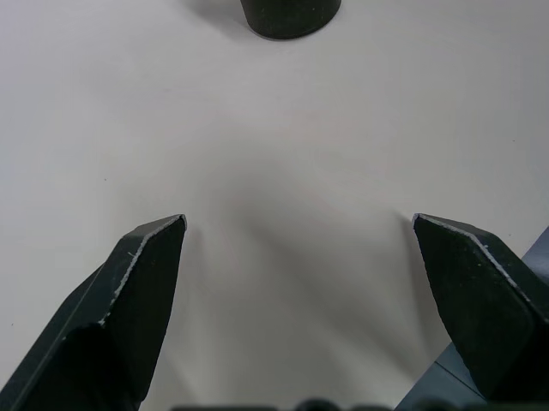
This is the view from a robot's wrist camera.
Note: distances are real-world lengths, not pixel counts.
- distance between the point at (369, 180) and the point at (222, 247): 5.7 centimeters
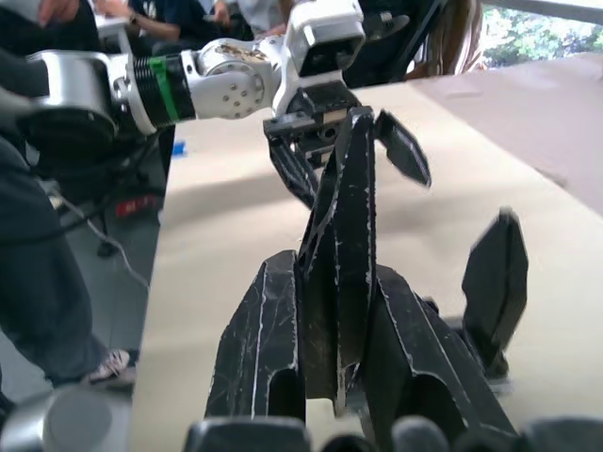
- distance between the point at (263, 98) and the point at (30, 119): 18.2 centimeters
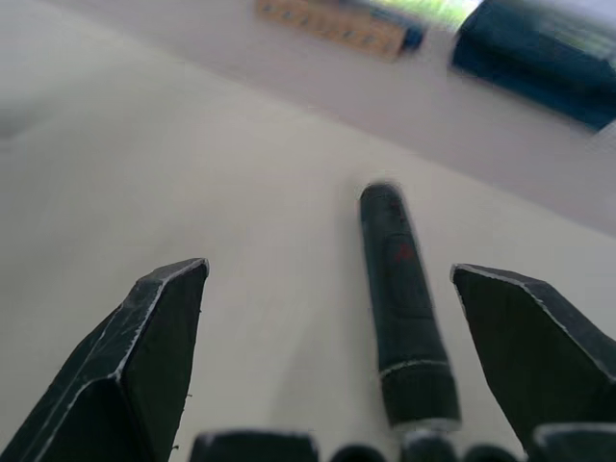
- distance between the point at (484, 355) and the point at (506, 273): 2.0 centimeters
